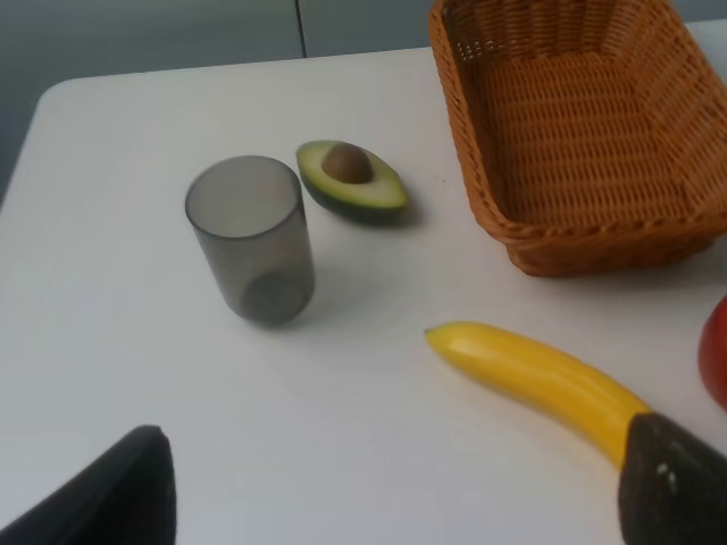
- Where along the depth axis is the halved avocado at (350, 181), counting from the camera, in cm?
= 49.8
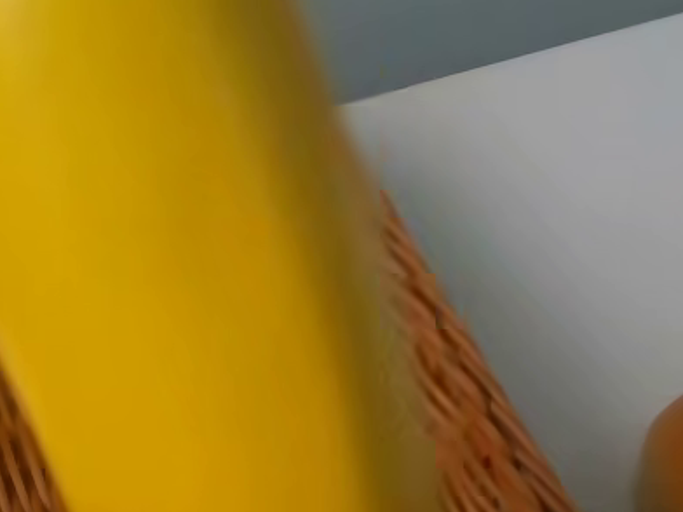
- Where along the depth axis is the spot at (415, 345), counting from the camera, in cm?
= 26.3
